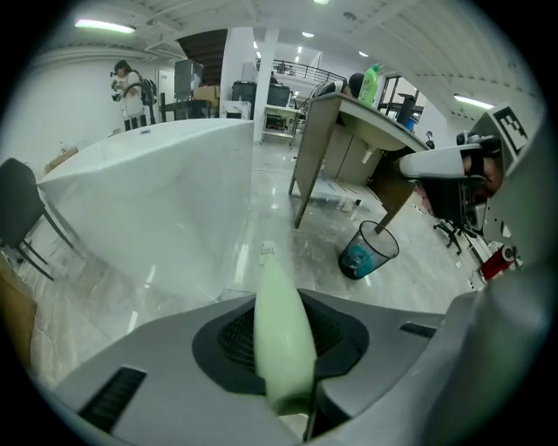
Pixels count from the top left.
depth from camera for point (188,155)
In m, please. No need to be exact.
Around 0.18 m.
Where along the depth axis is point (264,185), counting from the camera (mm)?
Around 1200 mm.
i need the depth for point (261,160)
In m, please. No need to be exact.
The depth is 1.68 m.
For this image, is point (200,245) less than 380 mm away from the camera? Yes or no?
Yes
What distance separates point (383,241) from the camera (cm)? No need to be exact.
59 cm from the camera.
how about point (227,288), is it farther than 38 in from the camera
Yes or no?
No
